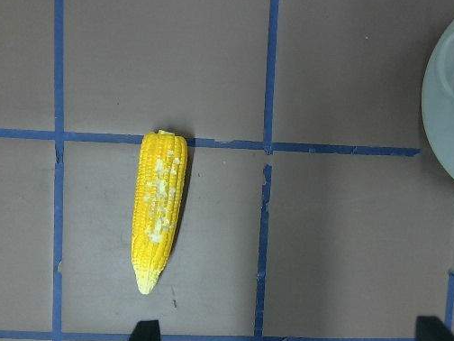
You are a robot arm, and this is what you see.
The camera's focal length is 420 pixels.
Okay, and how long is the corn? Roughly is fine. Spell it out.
Eighteen centimetres.
